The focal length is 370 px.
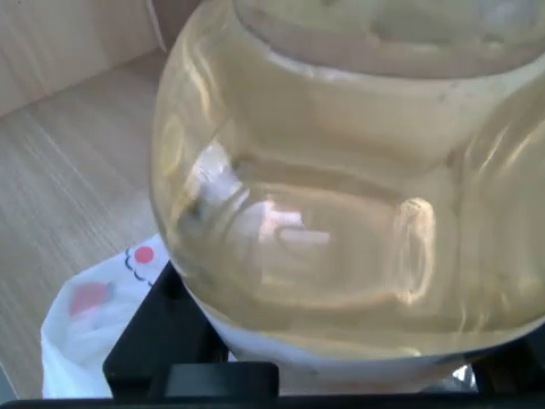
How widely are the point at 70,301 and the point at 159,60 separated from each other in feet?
1.402

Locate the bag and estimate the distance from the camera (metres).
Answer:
[94,324], 0.225 metres

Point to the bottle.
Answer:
(396, 194)

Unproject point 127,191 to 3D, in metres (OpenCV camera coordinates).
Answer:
(-0.147, -0.013, 0.392)

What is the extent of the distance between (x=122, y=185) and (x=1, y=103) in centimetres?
19.7

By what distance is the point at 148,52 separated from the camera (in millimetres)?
535

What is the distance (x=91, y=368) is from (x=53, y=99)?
0.404m

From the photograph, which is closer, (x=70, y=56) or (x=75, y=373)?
(x=75, y=373)

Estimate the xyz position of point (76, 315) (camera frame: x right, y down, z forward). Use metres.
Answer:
(-0.111, 0.063, 0.220)

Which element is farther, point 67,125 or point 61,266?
point 67,125

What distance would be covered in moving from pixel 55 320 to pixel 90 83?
390 millimetres

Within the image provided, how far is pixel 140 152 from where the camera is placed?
0.431 metres

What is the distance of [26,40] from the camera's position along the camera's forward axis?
1.434ft

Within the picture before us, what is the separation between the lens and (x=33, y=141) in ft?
1.480

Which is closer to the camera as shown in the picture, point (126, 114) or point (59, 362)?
point (59, 362)

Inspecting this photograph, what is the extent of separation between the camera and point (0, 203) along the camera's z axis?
1.280 ft

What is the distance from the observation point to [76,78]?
0.494m

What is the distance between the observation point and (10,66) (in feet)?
1.449

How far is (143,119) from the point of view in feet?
1.539
